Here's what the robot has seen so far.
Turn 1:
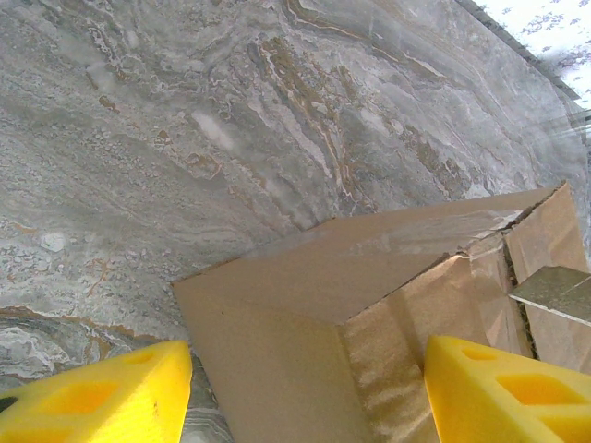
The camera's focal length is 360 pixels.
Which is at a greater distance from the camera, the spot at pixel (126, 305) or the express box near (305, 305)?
spot at pixel (126, 305)
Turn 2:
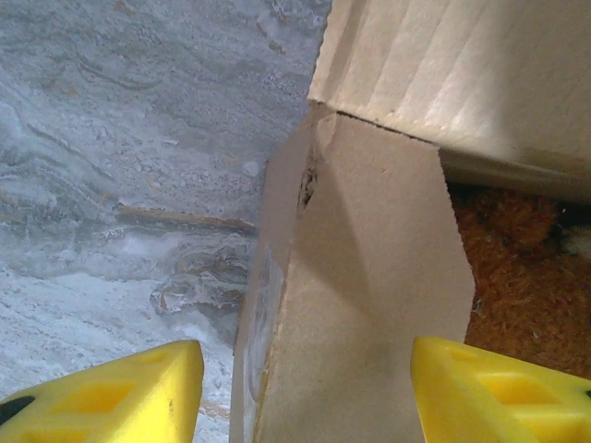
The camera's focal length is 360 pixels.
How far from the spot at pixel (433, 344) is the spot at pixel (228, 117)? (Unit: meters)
0.199
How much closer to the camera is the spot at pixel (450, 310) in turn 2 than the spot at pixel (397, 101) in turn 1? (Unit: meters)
0.249
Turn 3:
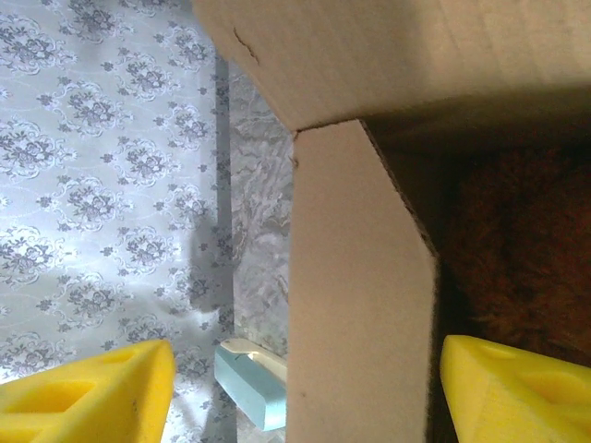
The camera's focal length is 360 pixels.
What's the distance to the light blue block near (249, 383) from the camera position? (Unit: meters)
0.355
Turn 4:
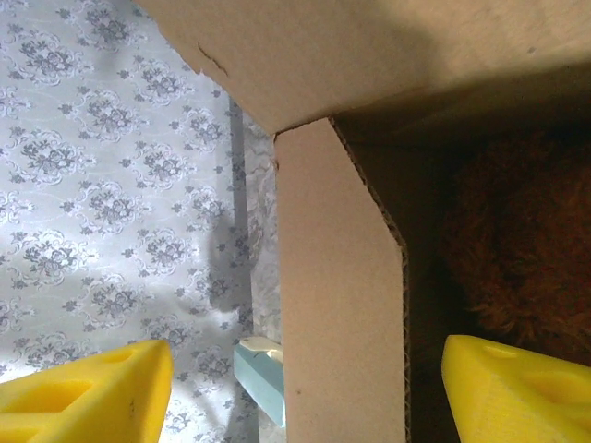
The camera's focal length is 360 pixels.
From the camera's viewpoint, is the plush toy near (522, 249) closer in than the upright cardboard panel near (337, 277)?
no
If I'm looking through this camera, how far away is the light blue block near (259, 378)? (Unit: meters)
0.367
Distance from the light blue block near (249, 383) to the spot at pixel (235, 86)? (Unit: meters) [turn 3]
0.371
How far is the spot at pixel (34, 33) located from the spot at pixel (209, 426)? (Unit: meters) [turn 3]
0.558
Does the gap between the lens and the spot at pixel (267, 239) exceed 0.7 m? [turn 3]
no
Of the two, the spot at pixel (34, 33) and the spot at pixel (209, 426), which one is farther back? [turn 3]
spot at pixel (209, 426)
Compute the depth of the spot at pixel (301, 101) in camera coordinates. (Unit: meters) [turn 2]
0.244
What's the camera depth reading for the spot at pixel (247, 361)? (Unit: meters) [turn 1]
0.145
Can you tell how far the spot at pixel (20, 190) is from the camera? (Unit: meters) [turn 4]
0.400
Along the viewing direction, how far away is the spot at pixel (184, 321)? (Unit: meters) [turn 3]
0.513
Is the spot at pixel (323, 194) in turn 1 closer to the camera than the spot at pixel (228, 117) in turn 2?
no
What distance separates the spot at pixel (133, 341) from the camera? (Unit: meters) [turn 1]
0.204
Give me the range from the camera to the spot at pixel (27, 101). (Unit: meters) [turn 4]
0.407
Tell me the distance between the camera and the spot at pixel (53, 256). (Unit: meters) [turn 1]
0.186
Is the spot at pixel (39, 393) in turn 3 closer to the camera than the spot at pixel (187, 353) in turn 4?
yes
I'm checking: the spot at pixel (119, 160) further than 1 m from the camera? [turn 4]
no
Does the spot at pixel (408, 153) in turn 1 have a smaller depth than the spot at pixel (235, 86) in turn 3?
yes
